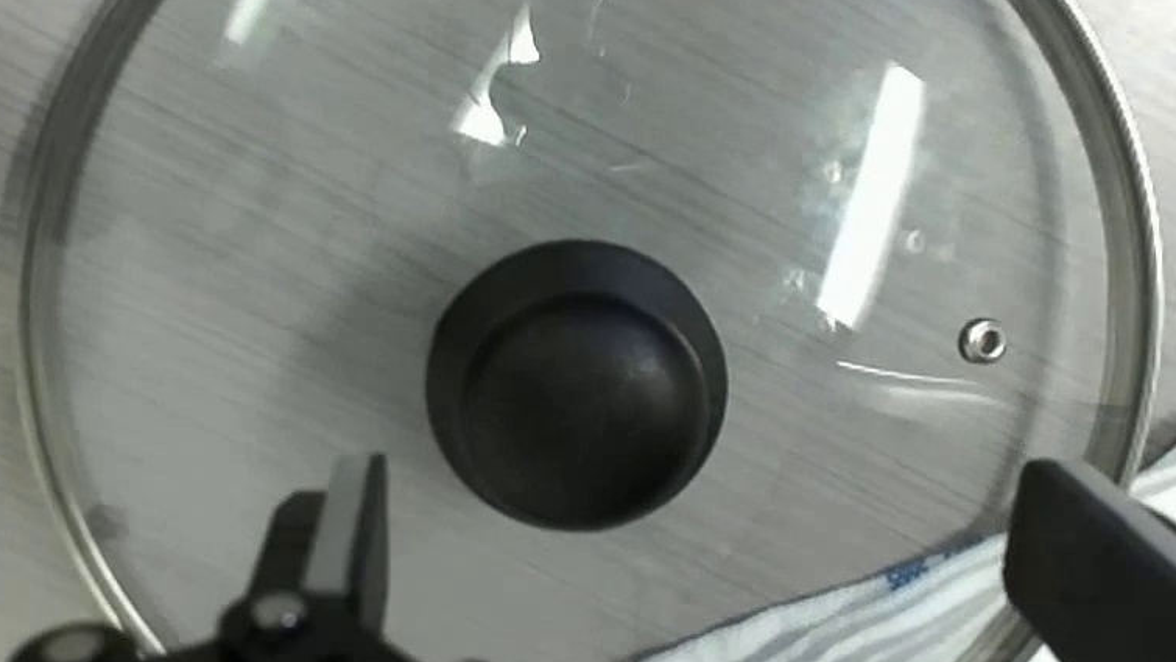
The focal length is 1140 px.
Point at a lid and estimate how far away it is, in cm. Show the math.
Pixel: (592, 190)
Edges: (24, 274), (1156, 274)
Apparent size = 1156 - 24 = 1132 px
Real size ≈ 25.4 cm
Distance = focal length · real size / apparent size = 1140 · 25.4 / 1132 = 25.6 cm
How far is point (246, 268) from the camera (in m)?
0.26
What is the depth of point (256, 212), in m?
0.26
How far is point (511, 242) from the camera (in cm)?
25.7
